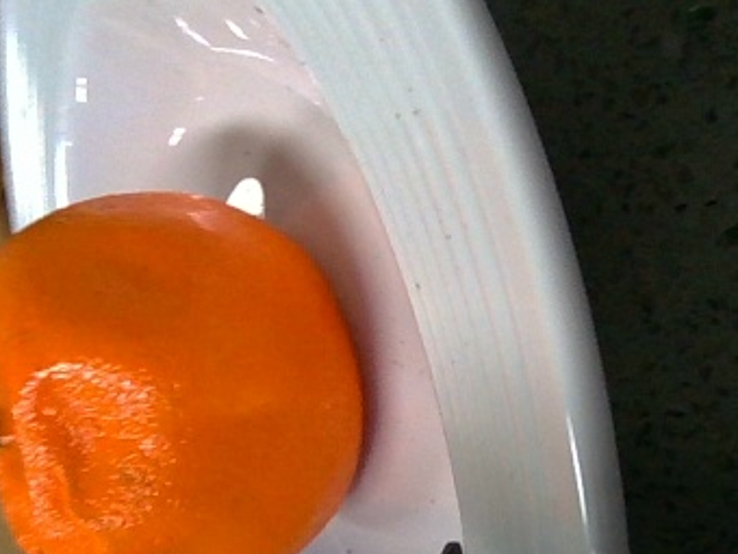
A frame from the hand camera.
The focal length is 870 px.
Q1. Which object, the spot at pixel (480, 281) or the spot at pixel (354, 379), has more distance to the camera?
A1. The spot at pixel (354, 379) is more distant.

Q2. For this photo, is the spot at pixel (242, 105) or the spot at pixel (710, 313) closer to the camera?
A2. The spot at pixel (710, 313) is closer.

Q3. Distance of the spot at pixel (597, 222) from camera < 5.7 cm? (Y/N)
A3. N

